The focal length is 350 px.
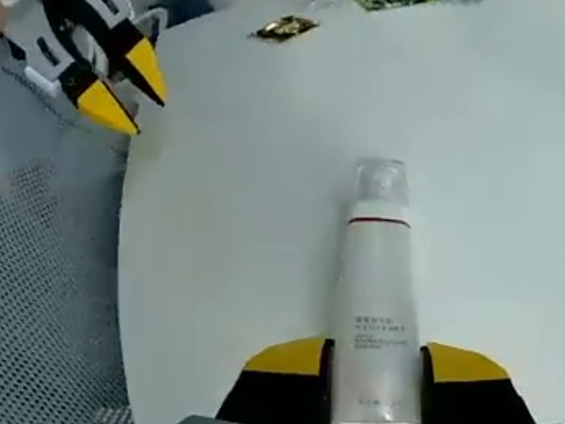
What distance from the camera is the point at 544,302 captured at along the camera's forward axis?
0.389 ft

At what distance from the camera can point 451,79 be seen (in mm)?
227

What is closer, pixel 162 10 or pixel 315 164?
pixel 315 164

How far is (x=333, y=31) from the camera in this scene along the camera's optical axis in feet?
1.02

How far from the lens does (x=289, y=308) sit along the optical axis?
153 millimetres

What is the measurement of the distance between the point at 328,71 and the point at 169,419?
0.26 m

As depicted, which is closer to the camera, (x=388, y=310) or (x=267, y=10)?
(x=388, y=310)

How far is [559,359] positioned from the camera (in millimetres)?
102

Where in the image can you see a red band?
[380,220]

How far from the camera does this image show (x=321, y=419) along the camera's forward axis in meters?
0.07

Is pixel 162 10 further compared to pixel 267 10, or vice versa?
pixel 162 10

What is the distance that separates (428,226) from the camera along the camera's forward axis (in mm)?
159

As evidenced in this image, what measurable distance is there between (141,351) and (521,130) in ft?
0.85

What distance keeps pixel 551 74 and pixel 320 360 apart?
0.29m

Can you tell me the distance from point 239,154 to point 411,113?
0.12m

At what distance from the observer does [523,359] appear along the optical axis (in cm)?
10.8

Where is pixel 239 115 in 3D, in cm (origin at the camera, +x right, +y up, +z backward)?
(-3.4, 7.1, -25.2)

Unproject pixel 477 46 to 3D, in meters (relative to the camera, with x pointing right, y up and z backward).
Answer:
(0.171, 0.153, -0.252)
